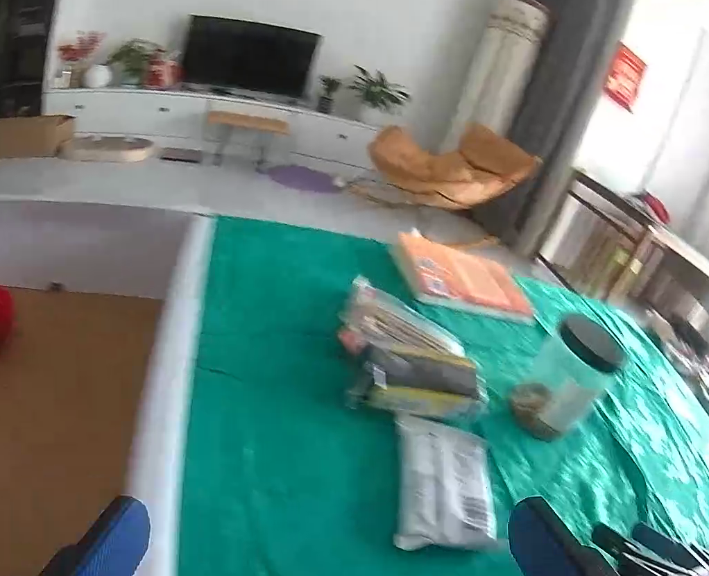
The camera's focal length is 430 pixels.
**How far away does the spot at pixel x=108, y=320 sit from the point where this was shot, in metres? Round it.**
0.35 m.

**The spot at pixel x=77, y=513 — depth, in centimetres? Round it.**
19 cm.

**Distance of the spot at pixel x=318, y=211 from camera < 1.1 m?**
Nope.

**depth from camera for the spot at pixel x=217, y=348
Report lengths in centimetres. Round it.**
38 cm.

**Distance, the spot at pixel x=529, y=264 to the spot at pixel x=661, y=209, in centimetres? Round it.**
104 cm.

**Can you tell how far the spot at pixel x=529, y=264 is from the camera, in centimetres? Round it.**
276 cm.

